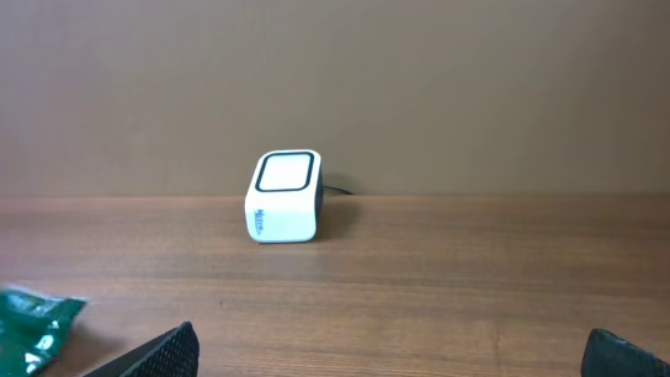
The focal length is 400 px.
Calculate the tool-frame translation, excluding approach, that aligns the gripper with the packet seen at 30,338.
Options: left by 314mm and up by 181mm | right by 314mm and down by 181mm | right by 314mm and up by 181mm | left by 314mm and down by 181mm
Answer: left by 314mm and down by 181mm
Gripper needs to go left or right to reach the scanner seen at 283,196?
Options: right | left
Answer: left
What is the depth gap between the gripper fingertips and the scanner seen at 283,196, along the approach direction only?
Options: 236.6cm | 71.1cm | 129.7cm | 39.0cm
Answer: 39.0cm
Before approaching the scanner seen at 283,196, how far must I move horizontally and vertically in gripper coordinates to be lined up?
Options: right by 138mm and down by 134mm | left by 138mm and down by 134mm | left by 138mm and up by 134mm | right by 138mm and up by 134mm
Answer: left by 138mm and down by 134mm
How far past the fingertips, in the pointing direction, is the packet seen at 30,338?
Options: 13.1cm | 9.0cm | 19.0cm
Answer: 19.0cm
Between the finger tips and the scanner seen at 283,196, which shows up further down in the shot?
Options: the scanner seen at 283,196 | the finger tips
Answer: the finger tips
